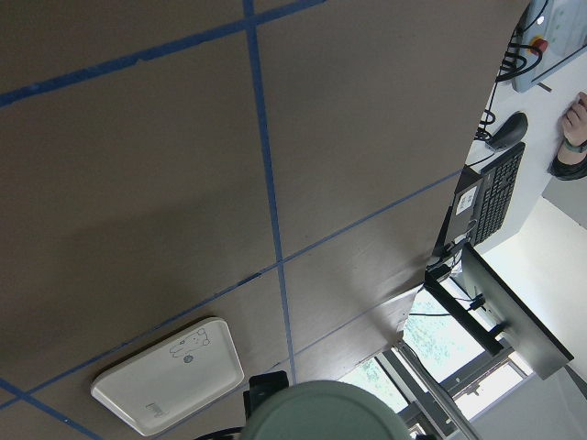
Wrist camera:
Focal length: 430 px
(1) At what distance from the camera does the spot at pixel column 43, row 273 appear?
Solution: 452 millimeters
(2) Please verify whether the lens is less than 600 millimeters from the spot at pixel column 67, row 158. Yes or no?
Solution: yes
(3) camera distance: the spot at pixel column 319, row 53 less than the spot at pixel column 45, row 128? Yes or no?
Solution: no
